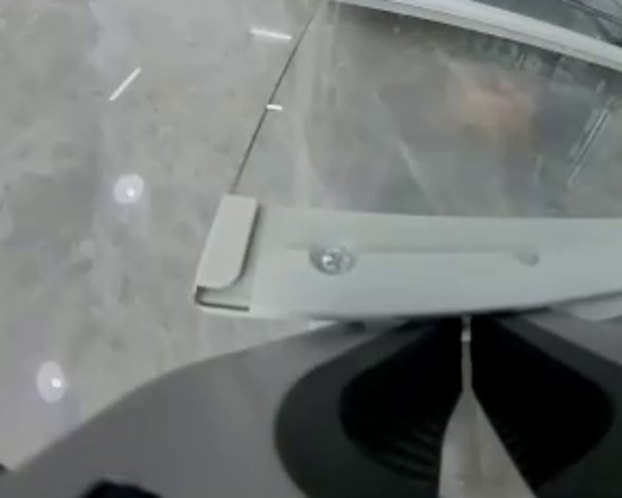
Along the camera's viewing axis, pixel [195, 75] is 189 mm out.
By my estimate, pixel [372, 26] is 209 mm from the camera.
Of pixel [251, 37] and pixel [372, 148], the camera is closer to pixel [372, 148].
